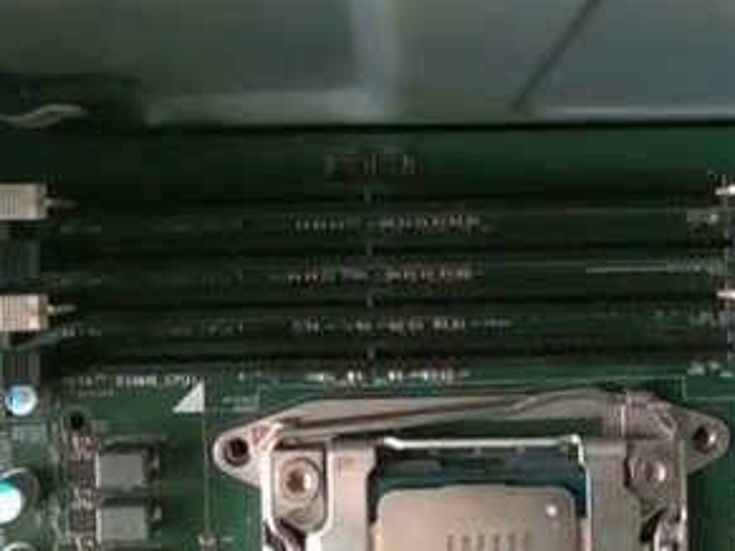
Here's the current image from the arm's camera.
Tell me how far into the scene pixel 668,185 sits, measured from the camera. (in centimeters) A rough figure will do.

around 20 cm

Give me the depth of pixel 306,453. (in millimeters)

around 196 mm

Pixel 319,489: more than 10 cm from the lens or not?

yes

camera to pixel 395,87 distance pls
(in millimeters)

around 166 mm

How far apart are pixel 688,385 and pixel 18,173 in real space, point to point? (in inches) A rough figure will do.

around 6 in

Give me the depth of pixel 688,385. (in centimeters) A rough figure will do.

around 20 cm

